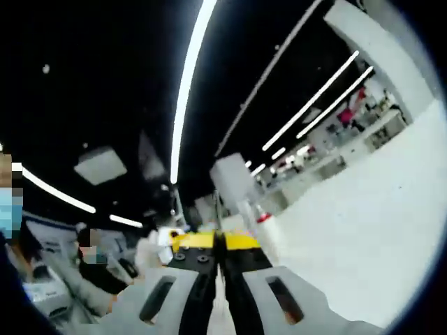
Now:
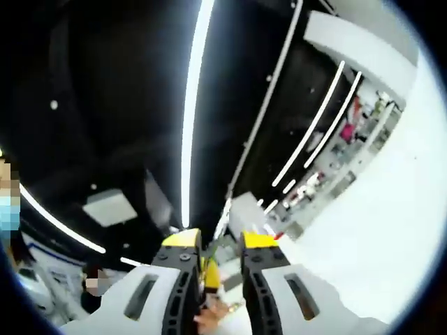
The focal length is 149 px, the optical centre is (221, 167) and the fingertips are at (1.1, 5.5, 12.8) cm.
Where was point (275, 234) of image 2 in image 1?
[261, 213]
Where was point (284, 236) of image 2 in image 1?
[270, 219]
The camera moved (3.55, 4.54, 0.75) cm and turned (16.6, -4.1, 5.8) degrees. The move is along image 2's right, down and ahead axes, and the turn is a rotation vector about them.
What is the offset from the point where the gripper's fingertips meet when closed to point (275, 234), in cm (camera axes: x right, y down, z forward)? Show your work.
Same point in image 1: (261, 213)
Lens distortion: too large to triangulate
Depth ≈ 27.8 cm
Right of the camera ≈ 11.4 cm
Down from the camera ≈ 14.2 cm
From the fingertips = (right, down, depth) - fingertips = (11.4, 14.2, 27.8) - (1.1, 5.5, 12.8) = (10.3, 8.7, 15.0) cm
If I closed now, would that point be between the fingertips? no
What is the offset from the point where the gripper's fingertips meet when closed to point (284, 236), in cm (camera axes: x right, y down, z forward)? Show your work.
Same point in image 1: (270, 219)
Lens distortion: too large to triangulate
Depth ≈ 27.0 cm
Right of the camera ≈ 13.3 cm
Down from the camera ≈ 14.8 cm
From the fingertips = (right, down, depth) - fingertips = (13.3, 14.8, 27.0) - (1.1, 5.5, 12.8) = (12.2, 9.3, 14.2) cm
If I closed now, would that point be between the fingertips? no
